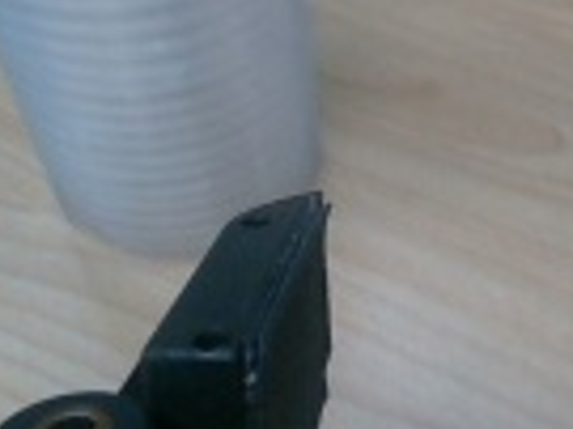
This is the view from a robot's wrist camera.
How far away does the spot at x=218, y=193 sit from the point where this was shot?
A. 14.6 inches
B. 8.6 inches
B
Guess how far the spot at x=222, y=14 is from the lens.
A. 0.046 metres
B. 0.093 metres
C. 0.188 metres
C
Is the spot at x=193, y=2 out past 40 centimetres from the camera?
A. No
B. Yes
A
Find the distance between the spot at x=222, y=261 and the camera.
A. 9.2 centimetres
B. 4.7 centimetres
A
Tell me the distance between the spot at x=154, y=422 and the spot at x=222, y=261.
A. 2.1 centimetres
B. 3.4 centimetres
A
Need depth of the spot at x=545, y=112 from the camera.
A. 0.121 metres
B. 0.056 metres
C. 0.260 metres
C
